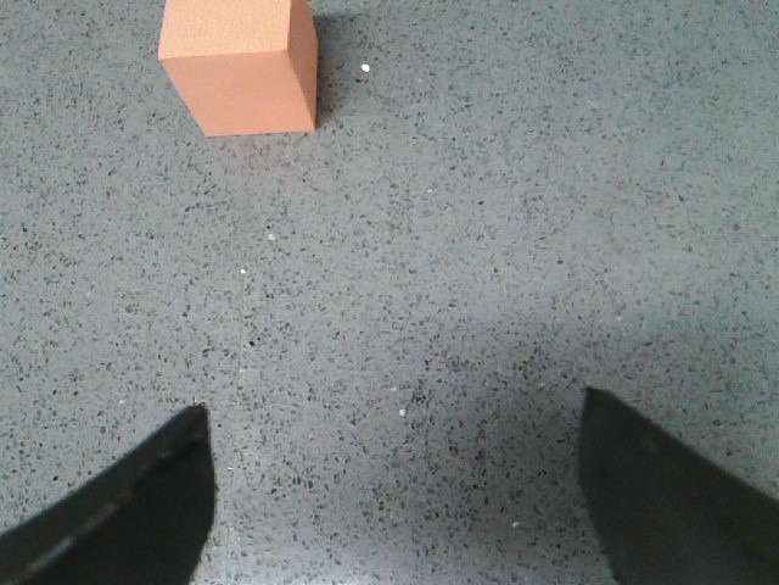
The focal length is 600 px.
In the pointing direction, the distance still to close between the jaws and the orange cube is 19.2 centimeters.
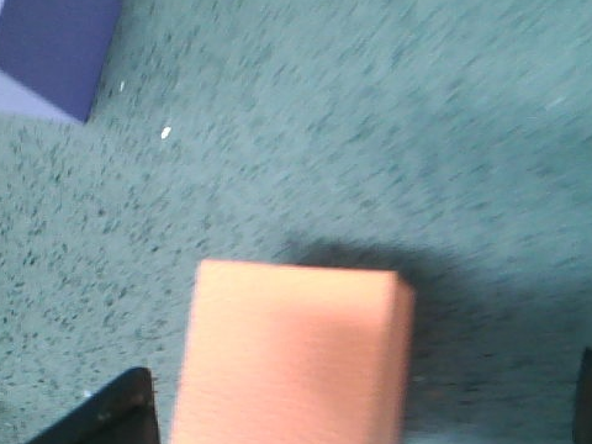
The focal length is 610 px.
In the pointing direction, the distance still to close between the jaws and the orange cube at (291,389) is 4.7 centimeters.
